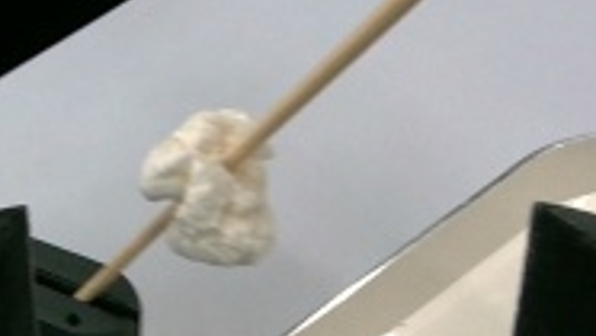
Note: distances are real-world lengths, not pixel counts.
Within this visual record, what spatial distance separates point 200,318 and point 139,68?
20.6 centimetres

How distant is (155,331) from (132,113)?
15.5cm

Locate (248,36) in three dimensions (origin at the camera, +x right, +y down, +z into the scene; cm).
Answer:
(-2.8, -7.1, 38.3)

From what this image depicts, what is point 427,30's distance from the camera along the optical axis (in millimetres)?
327

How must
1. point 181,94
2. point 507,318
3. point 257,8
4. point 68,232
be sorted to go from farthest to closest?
point 257,8 → point 181,94 → point 68,232 → point 507,318

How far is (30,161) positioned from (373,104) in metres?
0.191

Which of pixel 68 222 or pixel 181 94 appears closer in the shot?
pixel 68 222

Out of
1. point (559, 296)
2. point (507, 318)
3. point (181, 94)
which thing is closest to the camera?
point (559, 296)

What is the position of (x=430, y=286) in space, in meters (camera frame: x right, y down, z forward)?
(0.039, 0.035, 0.211)

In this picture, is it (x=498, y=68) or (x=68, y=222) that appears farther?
(x=68, y=222)

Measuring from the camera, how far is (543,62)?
0.282m

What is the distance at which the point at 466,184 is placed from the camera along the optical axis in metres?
0.246

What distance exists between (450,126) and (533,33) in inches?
2.34

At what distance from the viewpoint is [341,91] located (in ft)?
1.026

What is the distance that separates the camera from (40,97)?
42.4 centimetres

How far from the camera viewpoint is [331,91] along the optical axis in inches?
12.42

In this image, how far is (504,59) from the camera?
0.291 m

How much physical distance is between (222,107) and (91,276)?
0.196m

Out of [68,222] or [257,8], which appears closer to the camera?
[68,222]

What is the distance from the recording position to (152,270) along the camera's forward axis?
0.876 feet

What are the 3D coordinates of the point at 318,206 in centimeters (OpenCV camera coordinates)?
(0.7, 1.5, 26.3)

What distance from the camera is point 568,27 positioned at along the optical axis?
0.292 m
